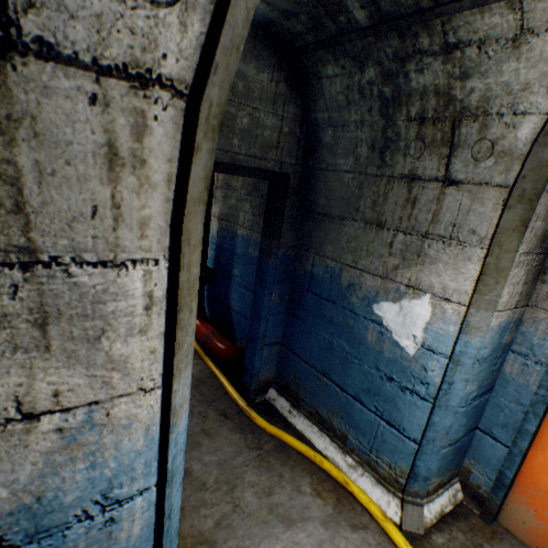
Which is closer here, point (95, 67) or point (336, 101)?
point (95, 67)

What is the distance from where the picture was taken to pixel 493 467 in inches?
97.3

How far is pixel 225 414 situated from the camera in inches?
127

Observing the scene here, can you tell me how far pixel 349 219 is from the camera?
2.72 m

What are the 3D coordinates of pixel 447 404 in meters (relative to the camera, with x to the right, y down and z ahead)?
(1.09, 0.83, 2.18)

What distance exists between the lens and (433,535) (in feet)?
7.59

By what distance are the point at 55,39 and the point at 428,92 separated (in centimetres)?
201

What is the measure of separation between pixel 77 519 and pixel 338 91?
2.67m

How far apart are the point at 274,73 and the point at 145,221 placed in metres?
2.30

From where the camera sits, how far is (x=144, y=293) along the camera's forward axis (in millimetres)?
773

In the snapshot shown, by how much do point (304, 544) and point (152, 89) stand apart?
8.33ft

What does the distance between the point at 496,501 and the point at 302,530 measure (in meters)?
1.42

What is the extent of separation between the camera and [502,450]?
2429 millimetres

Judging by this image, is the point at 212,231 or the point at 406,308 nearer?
the point at 406,308

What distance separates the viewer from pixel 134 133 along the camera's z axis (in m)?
0.66

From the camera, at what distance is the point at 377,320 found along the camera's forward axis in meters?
2.53

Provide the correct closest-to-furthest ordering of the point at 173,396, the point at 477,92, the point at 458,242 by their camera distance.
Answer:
the point at 173,396 → the point at 477,92 → the point at 458,242

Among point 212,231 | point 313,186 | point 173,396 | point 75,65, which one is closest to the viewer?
point 75,65

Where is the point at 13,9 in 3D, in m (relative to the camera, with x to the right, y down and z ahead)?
(-0.37, -0.37, 0.52)

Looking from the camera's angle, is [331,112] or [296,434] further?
[296,434]

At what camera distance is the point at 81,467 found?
79cm

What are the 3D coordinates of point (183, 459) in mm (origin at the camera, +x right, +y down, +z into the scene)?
(-293, 600, 1081)

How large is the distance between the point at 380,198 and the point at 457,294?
0.83 m
